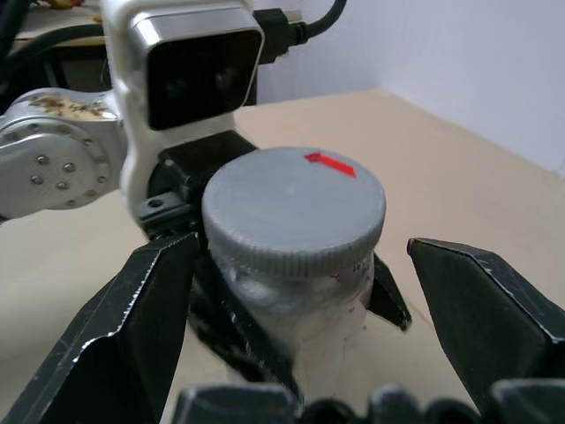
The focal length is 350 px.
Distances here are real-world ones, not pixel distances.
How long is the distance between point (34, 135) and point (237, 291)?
5.29 inches

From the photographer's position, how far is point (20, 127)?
0.514 ft

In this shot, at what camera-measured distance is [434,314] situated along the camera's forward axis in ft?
0.294

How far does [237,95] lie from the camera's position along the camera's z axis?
132 millimetres

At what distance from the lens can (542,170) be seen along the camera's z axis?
543 mm

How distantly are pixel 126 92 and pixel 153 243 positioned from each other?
0.068m

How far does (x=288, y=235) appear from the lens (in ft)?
0.257

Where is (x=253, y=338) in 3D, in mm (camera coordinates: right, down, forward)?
(-7, 35, 97)

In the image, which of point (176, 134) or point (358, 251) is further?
point (176, 134)

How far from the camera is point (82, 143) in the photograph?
0.170 meters

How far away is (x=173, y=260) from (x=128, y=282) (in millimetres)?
13

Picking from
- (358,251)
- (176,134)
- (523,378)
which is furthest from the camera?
(176,134)

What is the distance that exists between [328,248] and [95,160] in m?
0.149

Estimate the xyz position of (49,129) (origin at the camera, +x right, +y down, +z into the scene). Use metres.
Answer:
(-0.106, -0.038, 0.161)

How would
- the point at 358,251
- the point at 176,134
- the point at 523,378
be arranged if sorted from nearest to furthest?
1. the point at 523,378
2. the point at 358,251
3. the point at 176,134

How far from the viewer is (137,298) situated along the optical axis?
6.3 centimetres

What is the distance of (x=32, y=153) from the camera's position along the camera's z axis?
16.2 centimetres

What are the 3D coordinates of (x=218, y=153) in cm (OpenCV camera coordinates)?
(-2.3, -2.3, 13.6)

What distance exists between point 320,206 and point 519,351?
4.8 cm

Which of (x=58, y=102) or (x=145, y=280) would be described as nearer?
(x=145, y=280)

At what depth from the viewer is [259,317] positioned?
0.092 meters

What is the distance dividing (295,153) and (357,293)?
0.148 ft
